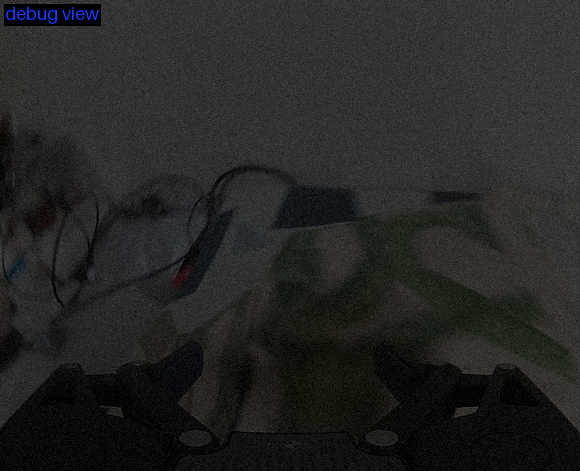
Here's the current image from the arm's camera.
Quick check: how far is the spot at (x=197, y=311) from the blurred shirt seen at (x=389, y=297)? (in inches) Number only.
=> 7.4
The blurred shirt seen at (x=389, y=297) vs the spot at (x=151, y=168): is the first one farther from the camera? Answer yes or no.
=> No
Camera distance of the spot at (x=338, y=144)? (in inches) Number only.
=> 15.1
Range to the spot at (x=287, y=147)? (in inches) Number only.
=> 16.3
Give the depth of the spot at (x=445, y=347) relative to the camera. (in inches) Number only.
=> 7.3
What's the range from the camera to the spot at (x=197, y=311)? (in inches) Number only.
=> 12.2
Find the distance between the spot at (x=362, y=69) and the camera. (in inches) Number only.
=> 12.4
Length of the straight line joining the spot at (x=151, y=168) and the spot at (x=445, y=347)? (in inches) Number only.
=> 20.5
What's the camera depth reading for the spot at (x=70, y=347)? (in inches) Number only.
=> 11.0
